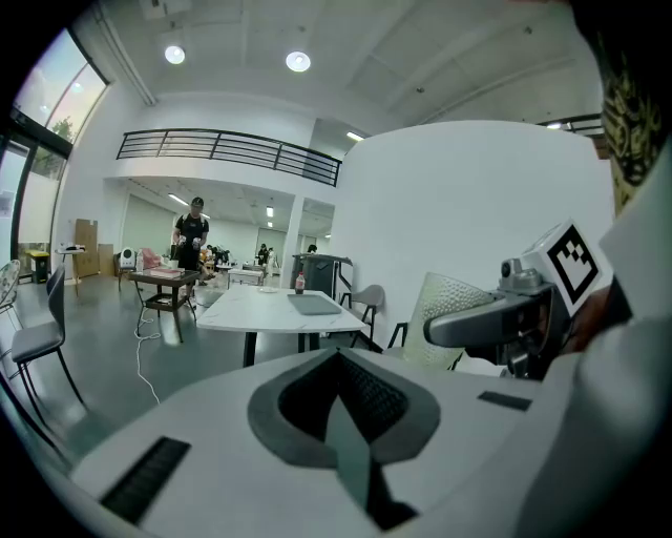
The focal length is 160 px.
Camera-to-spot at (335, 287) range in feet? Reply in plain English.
6.9 ft, roughly.
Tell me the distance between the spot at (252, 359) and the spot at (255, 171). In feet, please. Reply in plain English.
I get 12.1 ft.
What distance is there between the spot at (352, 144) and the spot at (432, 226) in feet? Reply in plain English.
Roughly 16.9 ft in a straight line.
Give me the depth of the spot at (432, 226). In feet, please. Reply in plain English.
The camera is 4.5 ft from the spot at (432, 226).
